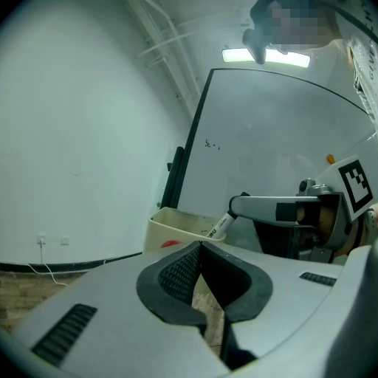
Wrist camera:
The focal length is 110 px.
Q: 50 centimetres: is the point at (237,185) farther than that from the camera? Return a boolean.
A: false
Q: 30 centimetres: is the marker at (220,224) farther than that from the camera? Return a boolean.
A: false
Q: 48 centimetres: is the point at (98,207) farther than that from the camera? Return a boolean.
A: true
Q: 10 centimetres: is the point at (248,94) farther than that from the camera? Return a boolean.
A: true
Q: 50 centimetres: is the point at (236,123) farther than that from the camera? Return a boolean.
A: false
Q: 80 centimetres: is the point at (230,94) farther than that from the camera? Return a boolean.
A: false
